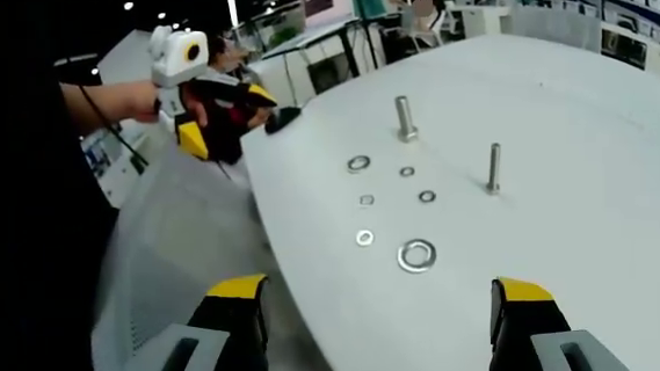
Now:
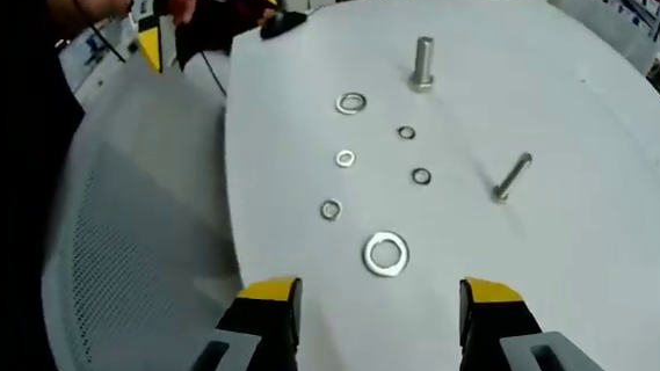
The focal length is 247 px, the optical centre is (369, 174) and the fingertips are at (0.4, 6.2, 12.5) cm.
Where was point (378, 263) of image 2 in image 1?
[412, 263]
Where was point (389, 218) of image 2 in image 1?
[412, 231]
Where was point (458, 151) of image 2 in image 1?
[451, 171]
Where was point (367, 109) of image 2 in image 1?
[371, 165]
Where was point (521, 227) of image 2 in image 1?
[518, 204]
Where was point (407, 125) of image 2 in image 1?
[407, 166]
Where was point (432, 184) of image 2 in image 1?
[437, 199]
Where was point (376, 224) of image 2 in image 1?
[403, 237]
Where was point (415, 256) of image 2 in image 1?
[441, 251]
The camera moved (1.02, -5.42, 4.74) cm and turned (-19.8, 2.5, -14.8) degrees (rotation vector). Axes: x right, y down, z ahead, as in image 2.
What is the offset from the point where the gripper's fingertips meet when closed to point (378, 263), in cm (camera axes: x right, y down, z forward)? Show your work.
In image 1: (412, 263)
Lens distortion: small
Without the rotation = (412, 263) rotated by (19.8, -2.5, 14.8) degrees = (387, 181)
Disparity in y = 181 - 263 = -82 px
Pixels from centre = 181 - 174 = 7 px
Depth = (focal length · move down - pixels from centre · move ahead) / disparity = (247 · (-5.42) - 7 · 4.74) / (-82) = (-1338.74 - 33.18) / (-82) = -1371.92 / (-82) = 16.7 cm
Right of the camera ≈ 0.7 cm
Down from the camera ≈ 6.3 cm
From the fingertips = (right, down, depth) - fingertips = (0.7, 6.3, 16.7) - (0.4, 6.2, 12.5) = (0.3, 0.1, 4.2) cm
Between the fingers? no
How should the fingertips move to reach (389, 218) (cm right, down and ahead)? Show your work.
In image 1: (412, 231)
Lens distortion: small
Without the rotation = (412, 231) rotated by (19.8, -2.5, 14.8) degrees = (395, 153)
Disparity in y = 153 - 218 = -65 px
Pixels from centre = 153 - 174 = -21 px
Depth = (focal length · move down - pixels from centre · move ahead) / disparity = (247 · (-5.42) - (-21) · 4.74) / (-65) = (-1338.74 - (-99.54)) / (-65) = -1239.2 / (-65) = 19.1 cm
Right of the camera = (x - centre x) · depth / focal length = (389 - 369) · 19.1 / 247 = 1.5 cm
Down from the camera = (y - centre y) · depth / focal length = (218 - 174) · 19.1 / 247 = 3.4 cm
From the fingertips = (right, down, depth) - fingertips = (1.5, 3.4, 19.1) - (0.4, 6.2, 12.5) = (1.1, -2.8, 6.6) cm
Between the fingers? no
